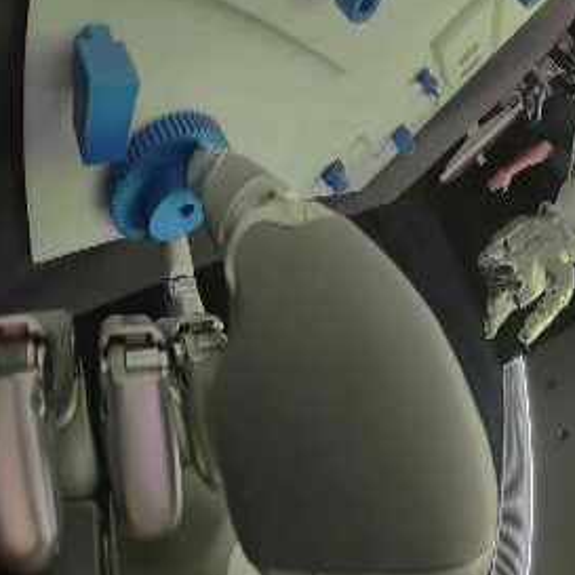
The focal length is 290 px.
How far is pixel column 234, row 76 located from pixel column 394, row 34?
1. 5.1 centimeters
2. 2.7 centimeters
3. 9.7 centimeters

3.

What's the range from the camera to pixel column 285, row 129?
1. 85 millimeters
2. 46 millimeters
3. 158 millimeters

3.

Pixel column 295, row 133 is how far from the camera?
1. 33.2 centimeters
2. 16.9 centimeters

2.

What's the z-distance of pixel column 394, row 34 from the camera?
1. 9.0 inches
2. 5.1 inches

2.

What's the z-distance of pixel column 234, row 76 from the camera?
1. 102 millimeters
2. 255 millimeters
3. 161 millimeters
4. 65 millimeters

1.

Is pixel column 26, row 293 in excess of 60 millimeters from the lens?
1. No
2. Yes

2.

